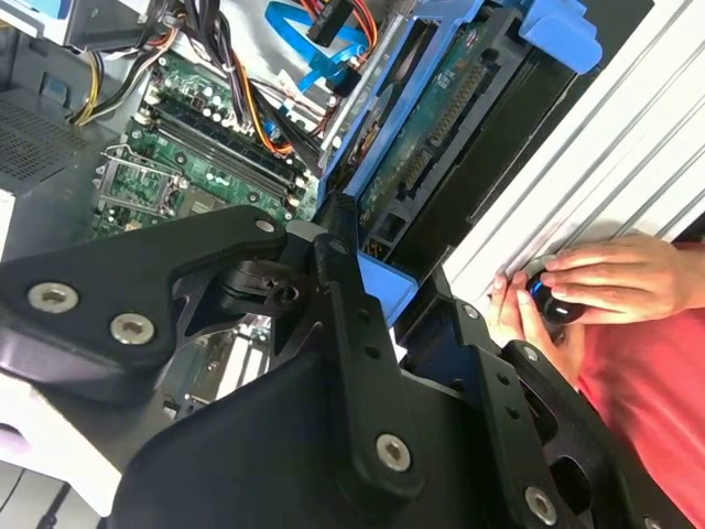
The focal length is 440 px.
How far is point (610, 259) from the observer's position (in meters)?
0.428

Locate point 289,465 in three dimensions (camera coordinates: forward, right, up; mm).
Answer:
(62, -9, -29)

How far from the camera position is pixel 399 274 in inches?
4.91

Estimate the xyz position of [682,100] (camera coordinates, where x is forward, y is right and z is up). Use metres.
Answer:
(0.402, 0.309, 0.151)

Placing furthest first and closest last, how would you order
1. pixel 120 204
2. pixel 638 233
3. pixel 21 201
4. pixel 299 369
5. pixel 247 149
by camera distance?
pixel 638 233 → pixel 120 204 → pixel 247 149 → pixel 21 201 → pixel 299 369

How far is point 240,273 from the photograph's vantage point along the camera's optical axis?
10.4cm

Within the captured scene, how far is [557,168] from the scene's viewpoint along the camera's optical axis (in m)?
0.436

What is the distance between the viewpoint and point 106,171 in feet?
1.286

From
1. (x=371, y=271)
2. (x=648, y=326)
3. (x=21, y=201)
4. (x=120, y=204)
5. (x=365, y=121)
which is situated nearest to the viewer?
(x=371, y=271)

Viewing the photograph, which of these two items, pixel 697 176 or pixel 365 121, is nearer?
pixel 365 121

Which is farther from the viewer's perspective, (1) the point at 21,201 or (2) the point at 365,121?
(1) the point at 21,201

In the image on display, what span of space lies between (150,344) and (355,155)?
0.129 m

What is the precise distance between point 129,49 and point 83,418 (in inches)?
12.58

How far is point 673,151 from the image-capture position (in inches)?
16.80

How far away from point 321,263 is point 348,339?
0.031m

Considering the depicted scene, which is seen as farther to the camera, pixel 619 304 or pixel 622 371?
pixel 622 371

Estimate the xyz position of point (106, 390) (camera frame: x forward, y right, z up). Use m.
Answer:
(0.062, -0.035, -0.018)

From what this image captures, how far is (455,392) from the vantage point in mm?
93

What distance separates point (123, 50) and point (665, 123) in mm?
473

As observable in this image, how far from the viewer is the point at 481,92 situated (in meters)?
0.109

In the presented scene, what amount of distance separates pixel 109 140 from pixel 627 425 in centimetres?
76.2

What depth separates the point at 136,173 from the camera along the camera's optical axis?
0.418 metres

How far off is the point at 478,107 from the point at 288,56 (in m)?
0.321
